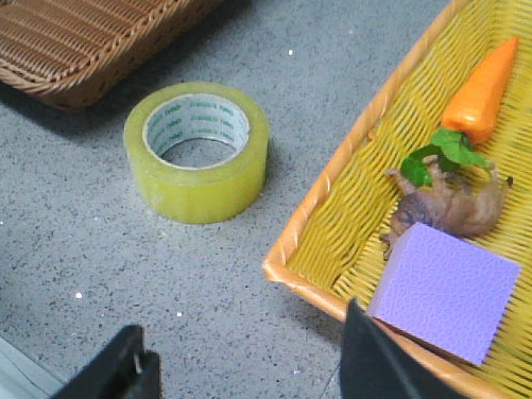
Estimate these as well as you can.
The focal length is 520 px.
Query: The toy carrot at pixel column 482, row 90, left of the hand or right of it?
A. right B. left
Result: A
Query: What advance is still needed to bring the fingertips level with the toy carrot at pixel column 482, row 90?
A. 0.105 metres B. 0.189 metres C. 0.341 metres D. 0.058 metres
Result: C
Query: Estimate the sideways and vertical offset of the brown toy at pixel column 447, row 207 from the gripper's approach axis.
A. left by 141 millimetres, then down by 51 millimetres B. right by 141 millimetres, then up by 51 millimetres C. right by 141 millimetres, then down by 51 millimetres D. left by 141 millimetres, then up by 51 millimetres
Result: C
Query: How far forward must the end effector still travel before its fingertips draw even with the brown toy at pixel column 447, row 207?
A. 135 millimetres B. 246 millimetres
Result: B
